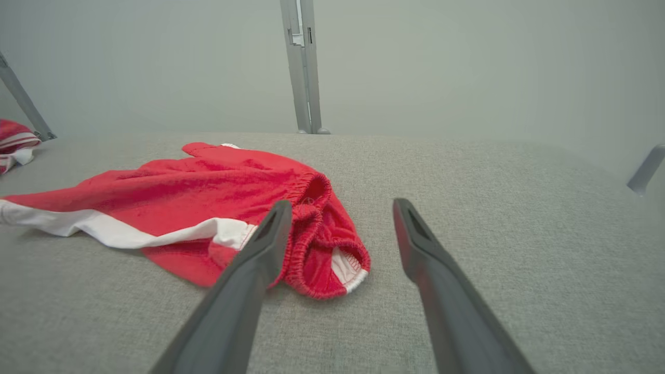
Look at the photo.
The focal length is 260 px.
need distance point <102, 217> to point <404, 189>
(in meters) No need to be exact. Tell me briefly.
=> I get 0.31 m.
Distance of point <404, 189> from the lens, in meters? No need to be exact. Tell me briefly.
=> The camera is 0.29 m from point <404, 189>.
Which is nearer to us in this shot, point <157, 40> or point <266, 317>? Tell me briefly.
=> Looks like point <266, 317>.
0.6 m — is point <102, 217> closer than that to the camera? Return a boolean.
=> true
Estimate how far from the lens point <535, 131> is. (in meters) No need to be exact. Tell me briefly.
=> 0.68 m.
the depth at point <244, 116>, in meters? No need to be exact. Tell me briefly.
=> It's 0.77 m away.
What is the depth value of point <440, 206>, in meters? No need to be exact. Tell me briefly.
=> It's roughly 0.26 m from the lens.
